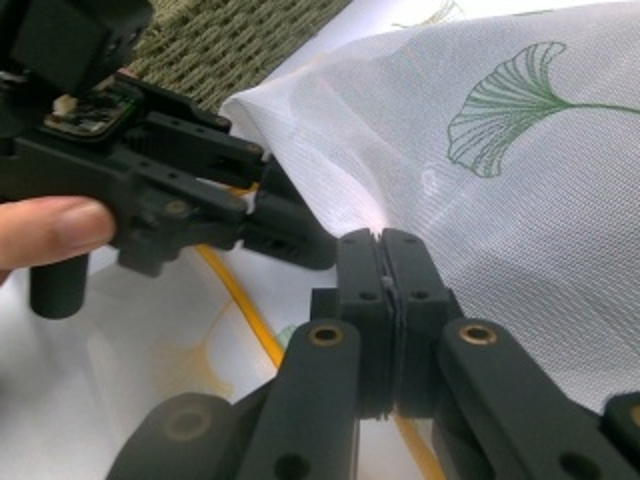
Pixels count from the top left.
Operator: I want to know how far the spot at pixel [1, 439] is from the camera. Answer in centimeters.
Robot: 23.7 centimeters.
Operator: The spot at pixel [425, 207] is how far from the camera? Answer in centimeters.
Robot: 17.2 centimeters.
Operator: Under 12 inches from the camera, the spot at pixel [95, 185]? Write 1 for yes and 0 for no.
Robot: 1
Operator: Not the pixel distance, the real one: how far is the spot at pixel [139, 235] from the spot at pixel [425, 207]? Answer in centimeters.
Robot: 10.7 centimeters.
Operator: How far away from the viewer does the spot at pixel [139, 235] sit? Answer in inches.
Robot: 6.0 inches.
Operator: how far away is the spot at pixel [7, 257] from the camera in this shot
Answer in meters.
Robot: 0.136 meters.
